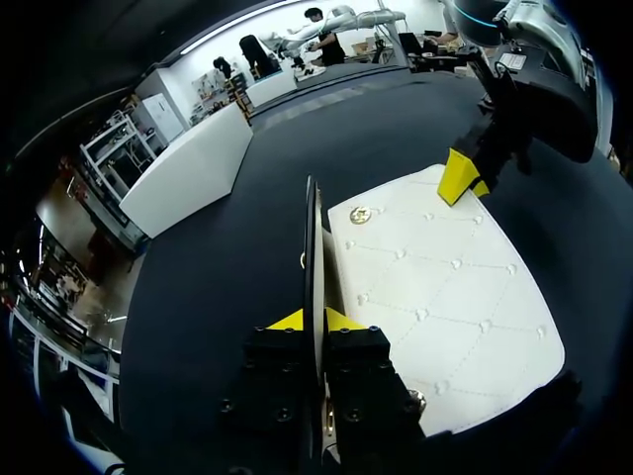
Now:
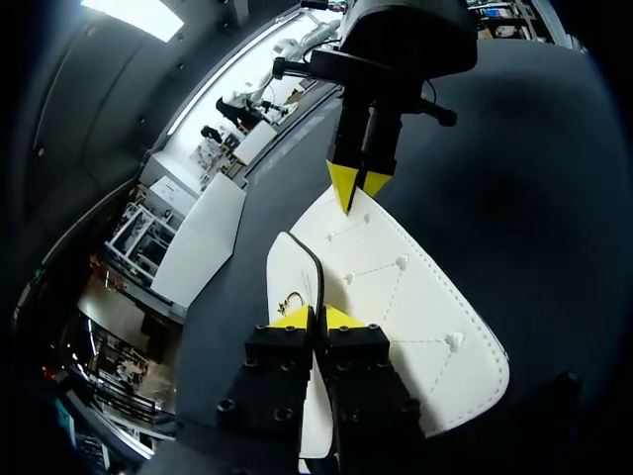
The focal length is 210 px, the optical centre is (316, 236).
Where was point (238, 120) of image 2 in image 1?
[255, 63]
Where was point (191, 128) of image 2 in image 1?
[206, 54]
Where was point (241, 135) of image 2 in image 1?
[251, 78]
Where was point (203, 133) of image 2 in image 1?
[215, 63]
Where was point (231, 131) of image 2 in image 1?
[243, 70]
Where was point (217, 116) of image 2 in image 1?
[236, 51]
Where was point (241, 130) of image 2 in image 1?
[253, 73]
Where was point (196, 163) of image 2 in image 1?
[195, 90]
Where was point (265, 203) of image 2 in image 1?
[281, 150]
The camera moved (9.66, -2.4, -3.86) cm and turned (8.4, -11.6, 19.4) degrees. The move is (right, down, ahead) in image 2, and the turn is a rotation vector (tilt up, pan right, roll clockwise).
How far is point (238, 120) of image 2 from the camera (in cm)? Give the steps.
Match in image 1: (255, 63)
Lens distortion: too large to triangulate
Depth by eye ≈ 383.3 cm
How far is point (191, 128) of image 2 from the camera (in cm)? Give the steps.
Match in image 1: (206, 54)
Lens distortion: too large to triangulate
Depth by eye ≈ 414.7 cm
